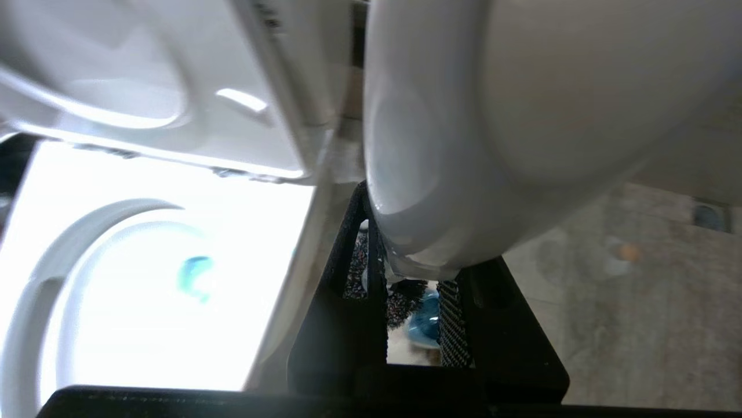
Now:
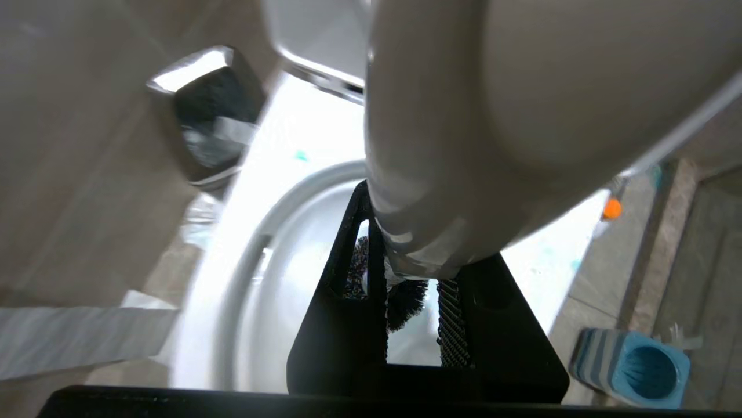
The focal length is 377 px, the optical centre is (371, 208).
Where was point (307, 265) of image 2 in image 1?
[115, 297]
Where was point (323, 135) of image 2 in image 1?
[81, 187]
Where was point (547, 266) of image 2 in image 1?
[271, 255]
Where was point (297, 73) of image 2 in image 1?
[49, 140]
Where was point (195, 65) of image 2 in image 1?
out of view
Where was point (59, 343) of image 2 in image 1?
out of view
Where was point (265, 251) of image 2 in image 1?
[57, 293]
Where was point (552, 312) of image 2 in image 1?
[279, 290]
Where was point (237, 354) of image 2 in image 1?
[38, 388]
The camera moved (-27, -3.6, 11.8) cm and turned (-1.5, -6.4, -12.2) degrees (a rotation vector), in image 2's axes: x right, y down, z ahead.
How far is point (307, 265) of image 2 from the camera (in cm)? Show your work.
Same point in image 1: (115, 297)
Lens distortion: small
With the camera's turn undone = (115, 297) rotated by (1.5, 6.4, 12.2) degrees = (162, 233)
Shift in x = 162 − 307 = -145 px
Pixels from centre = 162 − 371 = -209 px
Depth = (focal length × move right − pixels from centre × move ahead) ÷ shift = (377 × (-27) − (-209) × 11.8) ÷ (-145) = (-10179 − (-2466.2)) ÷ (-145) = -7712.8 ÷ (-145) = 53.2 cm
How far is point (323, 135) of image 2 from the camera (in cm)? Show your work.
Same point in image 1: (81, 187)
Lens distortion: small
With the camera's turn undone = (81, 187) rotated by (1.5, 6.4, 12.2) degrees = (153, 127)
Shift in x = 153 − 323 = -170 px
Pixels from centre = 153 − 371 = -218 px
Depth = (focal length × move right − pixels from centre × move ahead) ÷ shift = (377 × (-27) − (-218) × 11.8) ÷ (-170) = (-10179 − (-2572.4)) ÷ (-170) = -7606.6 ÷ (-170) = 44.7 cm
